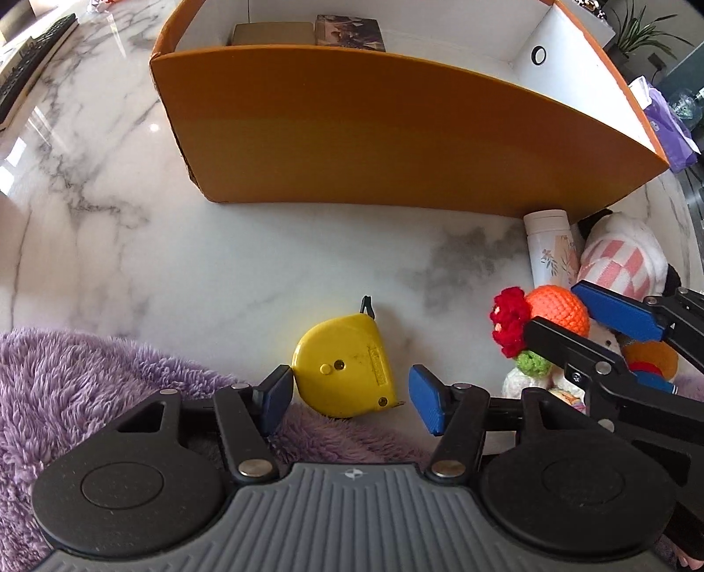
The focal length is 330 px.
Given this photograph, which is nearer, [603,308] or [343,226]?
[603,308]

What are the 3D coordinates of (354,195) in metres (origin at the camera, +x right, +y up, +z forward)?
(0.002, 0.060, 0.192)

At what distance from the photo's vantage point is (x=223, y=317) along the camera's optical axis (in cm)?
17.6

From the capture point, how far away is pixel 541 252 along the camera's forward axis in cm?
20.0

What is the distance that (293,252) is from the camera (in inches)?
7.53

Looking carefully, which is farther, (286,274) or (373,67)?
(286,274)

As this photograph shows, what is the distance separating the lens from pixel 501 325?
0.152 m

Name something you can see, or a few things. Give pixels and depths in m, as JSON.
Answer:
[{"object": "marble desk", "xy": [176, 273], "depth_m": 0.176}, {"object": "yellow tape measure", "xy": [346, 372], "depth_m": 0.161}, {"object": "purple fluffy fabric", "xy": [88, 379], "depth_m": 0.093}]

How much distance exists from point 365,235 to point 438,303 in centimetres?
6.2

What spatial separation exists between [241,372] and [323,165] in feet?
0.390

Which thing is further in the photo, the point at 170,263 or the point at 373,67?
the point at 170,263

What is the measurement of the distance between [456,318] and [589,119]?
14.2cm

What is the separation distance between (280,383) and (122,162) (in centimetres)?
20.3

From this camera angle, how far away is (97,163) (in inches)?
7.07

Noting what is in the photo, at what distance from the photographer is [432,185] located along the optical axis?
0.182 meters

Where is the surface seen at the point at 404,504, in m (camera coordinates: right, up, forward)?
(0.009, -0.038, 0.050)

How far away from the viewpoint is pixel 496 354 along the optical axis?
7.85 inches

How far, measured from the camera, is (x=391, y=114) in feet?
0.401
